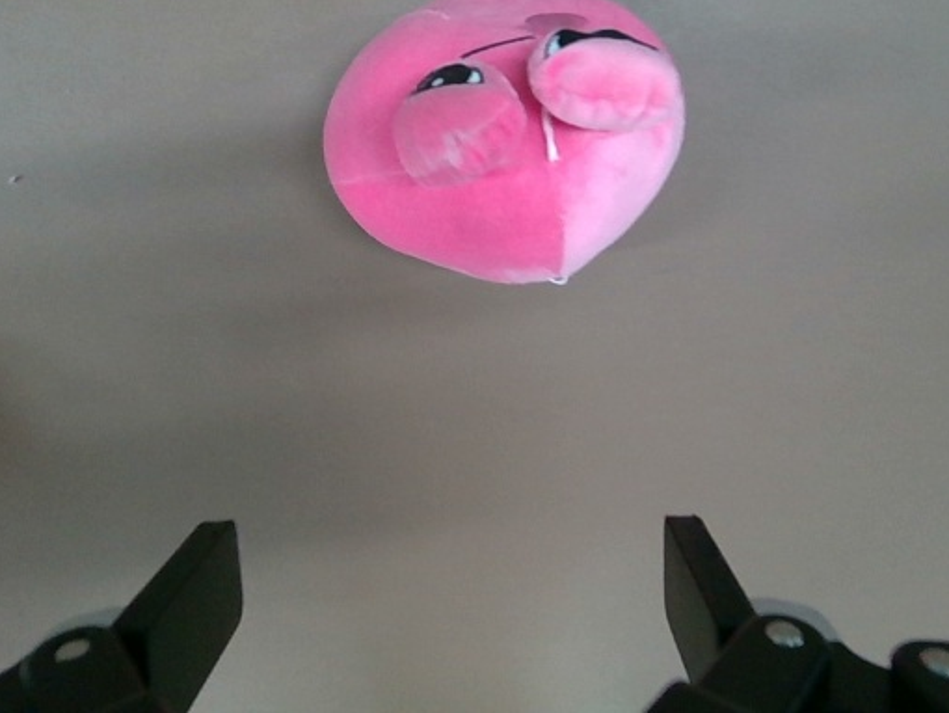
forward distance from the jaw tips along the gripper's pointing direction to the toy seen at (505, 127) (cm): 10.6
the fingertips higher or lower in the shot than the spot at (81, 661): higher
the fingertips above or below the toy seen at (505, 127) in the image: below
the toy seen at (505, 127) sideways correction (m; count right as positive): 0.014
